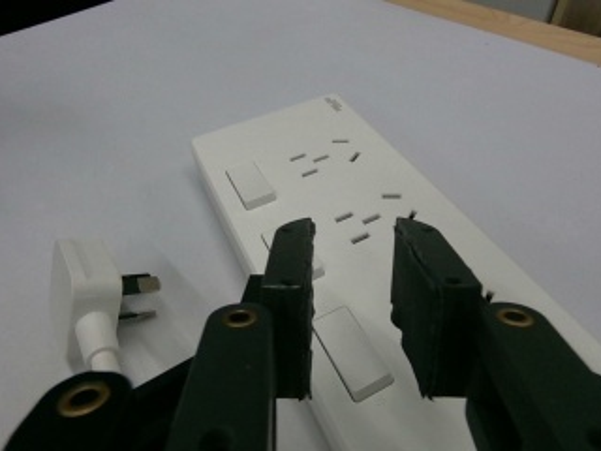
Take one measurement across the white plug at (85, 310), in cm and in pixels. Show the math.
True span: about 3.5 cm
Endpoints: (66, 353), (110, 258)
Apparent span = sqrt((110 - 66)^2 + (353 - 258)^2) = 105 px
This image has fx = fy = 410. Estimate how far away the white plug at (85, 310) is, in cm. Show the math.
Depth = focal length * true span / apparent span = 410 * 3.5 / 105 = 13.7 cm
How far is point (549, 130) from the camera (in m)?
0.236
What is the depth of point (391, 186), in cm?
17.5
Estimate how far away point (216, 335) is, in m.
0.065
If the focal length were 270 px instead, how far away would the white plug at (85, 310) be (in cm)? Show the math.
Depth = focal length * true span / apparent span = 270 * 3.5 / 105 = 9.0 cm
